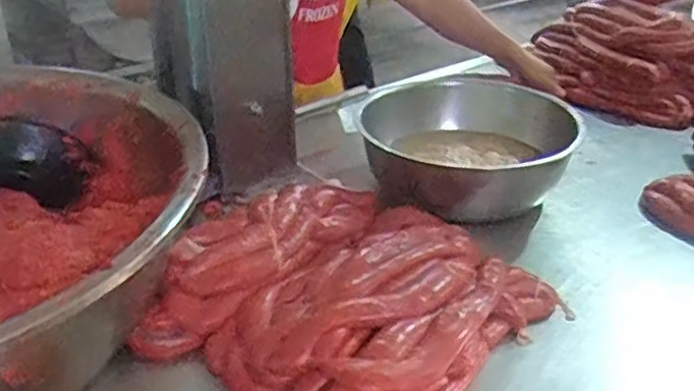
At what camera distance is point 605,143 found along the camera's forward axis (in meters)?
1.243

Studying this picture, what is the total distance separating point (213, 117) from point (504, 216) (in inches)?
16.88

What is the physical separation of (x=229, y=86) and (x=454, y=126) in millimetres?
400

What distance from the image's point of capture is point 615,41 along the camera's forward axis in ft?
4.623

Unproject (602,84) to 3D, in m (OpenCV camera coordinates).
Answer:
(0.511, -0.222, 1.381)

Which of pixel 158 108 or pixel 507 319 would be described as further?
pixel 158 108

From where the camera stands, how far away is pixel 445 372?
69.5 cm

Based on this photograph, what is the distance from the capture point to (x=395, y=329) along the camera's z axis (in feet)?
2.293

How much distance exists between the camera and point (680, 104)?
4.371ft

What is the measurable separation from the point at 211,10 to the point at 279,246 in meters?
0.319

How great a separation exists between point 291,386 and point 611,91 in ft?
3.213

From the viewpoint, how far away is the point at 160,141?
0.982 meters

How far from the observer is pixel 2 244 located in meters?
0.665

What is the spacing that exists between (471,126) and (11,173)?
2.304ft

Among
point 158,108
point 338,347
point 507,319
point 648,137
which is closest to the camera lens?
point 338,347

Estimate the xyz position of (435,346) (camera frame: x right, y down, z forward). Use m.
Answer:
(0.089, 0.153, 0.699)

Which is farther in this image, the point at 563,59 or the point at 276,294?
the point at 563,59

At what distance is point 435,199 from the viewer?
3.189 feet

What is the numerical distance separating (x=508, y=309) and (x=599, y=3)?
3.210 ft

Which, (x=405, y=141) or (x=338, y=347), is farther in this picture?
(x=405, y=141)

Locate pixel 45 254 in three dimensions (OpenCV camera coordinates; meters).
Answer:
(-0.284, 0.055, 0.652)

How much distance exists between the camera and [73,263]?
0.639 metres

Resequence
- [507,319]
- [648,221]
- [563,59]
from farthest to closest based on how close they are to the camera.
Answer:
1. [563,59]
2. [648,221]
3. [507,319]
